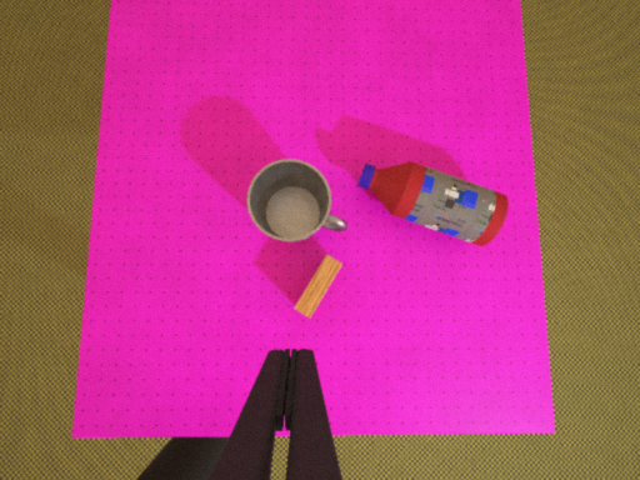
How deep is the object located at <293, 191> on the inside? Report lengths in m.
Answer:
0.07 metres
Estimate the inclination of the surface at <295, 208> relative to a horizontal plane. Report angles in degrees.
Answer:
0 degrees
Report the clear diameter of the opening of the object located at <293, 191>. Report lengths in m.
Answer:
0.09 metres
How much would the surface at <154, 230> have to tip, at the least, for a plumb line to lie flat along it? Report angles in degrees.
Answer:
90 degrees
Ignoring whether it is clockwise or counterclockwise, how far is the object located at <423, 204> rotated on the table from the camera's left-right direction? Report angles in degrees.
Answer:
20 degrees
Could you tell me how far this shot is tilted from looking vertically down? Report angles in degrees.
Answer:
7 degrees
